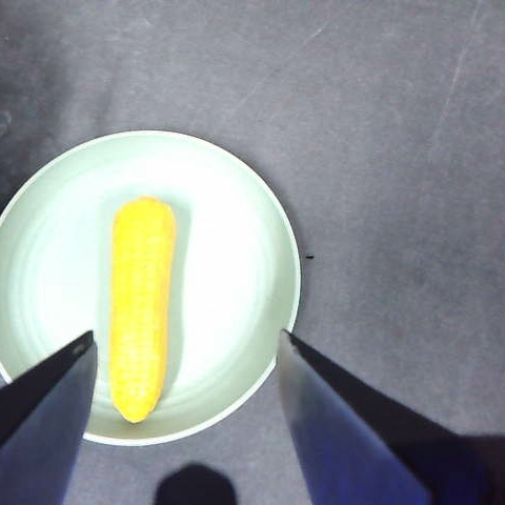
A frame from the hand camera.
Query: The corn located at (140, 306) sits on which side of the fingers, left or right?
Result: Left
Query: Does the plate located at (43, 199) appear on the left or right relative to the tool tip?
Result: Left
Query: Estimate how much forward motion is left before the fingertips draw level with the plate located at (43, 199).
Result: Roughly 20cm
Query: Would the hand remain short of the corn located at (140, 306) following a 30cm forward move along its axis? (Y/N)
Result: N
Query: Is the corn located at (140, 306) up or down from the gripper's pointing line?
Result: Down
